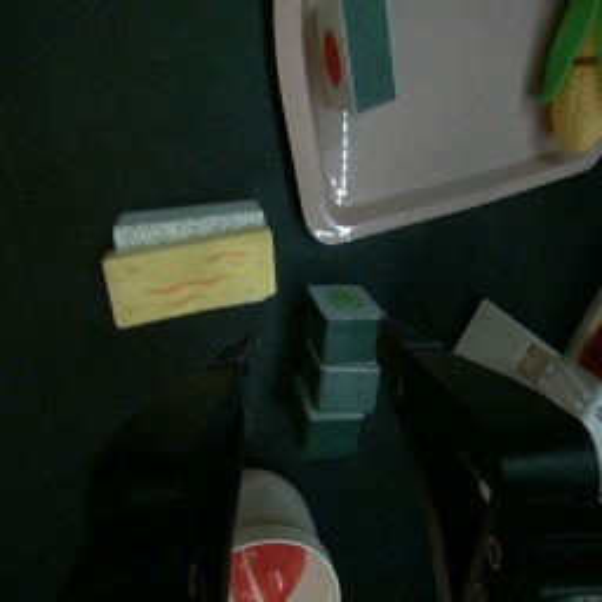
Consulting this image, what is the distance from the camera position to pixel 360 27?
0.504ft

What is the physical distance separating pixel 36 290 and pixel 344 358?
15.4 cm

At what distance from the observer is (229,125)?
184 millimetres

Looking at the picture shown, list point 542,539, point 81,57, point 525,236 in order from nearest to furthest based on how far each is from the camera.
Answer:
point 542,539 → point 81,57 → point 525,236

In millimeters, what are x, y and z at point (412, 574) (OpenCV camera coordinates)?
(99, 187, 332)

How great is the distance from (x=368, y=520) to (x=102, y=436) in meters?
0.201

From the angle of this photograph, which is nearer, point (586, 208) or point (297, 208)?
point (297, 208)

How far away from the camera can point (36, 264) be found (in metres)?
0.172

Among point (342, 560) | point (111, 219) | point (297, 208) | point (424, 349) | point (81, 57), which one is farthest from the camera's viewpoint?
point (342, 560)

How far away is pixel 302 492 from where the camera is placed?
10.38 inches

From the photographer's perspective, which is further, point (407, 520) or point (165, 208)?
point (407, 520)

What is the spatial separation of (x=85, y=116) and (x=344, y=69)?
4.58 inches

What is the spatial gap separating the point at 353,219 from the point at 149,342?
0.406ft

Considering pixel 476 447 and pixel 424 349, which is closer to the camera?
pixel 476 447

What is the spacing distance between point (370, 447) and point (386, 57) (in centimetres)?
19.7

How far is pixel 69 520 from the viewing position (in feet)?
0.697

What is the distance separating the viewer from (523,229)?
261 mm

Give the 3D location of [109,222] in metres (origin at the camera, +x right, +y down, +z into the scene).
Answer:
(-0.094, -0.028, 0.178)

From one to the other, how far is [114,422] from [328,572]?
0.138m

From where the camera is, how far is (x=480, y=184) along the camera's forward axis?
23.3 cm

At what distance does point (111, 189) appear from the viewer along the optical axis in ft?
0.573

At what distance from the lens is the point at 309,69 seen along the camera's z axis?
0.601 ft

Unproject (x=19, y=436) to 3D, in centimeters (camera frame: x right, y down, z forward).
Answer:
(-14.7, 5.4, 19.0)
